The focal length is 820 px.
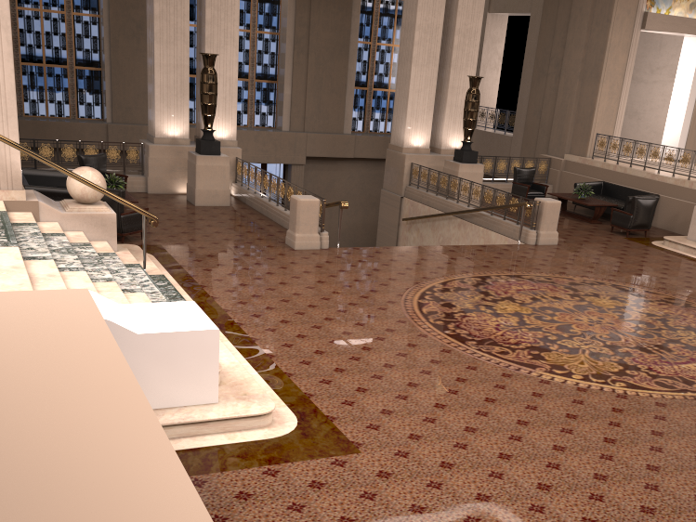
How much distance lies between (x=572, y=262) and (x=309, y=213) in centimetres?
464

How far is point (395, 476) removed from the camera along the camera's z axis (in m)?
6.18

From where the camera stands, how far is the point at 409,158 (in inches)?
774

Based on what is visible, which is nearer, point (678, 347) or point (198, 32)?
point (678, 347)

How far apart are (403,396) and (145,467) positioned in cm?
403

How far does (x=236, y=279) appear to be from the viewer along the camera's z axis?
37.5ft

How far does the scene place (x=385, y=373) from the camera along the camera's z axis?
833 centimetres

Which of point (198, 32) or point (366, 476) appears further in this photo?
point (198, 32)

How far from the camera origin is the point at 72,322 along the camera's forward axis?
6.17 m

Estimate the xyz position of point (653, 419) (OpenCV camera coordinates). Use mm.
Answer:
(2945, 1511, 7693)

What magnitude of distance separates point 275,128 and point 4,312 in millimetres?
20360

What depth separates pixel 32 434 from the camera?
4.34m

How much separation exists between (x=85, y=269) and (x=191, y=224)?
20.2ft

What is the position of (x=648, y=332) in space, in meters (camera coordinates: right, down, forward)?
(3.91, 0.92, 10.57)

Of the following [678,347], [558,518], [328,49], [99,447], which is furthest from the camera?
[328,49]

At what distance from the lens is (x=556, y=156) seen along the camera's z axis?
72.6ft

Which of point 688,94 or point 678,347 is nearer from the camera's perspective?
point 678,347

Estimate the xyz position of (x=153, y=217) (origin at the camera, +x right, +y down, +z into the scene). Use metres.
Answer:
(-2.45, -0.53, 10.60)

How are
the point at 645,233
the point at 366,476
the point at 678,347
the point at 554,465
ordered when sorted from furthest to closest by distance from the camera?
the point at 645,233
the point at 678,347
the point at 554,465
the point at 366,476

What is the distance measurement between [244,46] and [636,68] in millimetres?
12436

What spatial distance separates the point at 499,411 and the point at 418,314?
10.0 feet

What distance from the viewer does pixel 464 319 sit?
1047 cm

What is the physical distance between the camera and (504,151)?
24.6 meters
